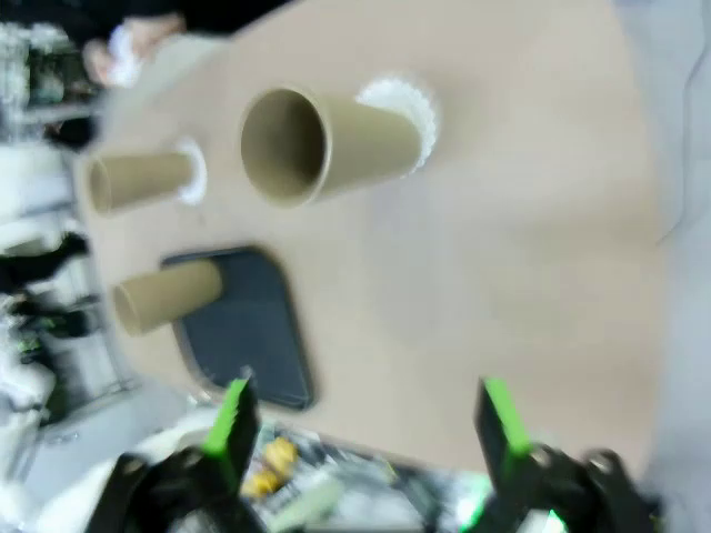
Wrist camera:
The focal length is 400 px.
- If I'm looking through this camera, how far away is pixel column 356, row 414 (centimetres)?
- roughly 52.8 cm
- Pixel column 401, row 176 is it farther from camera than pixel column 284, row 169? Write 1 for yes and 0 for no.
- 1
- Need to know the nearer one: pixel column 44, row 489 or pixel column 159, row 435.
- pixel column 159, row 435
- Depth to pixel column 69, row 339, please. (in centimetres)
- roughly 342.0 cm
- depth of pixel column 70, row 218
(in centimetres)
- roughly 327.3 cm
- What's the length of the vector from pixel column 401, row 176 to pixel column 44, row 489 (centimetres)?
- roughly 458.8 cm
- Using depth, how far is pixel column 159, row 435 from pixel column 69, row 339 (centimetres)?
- roughly 357.6 cm
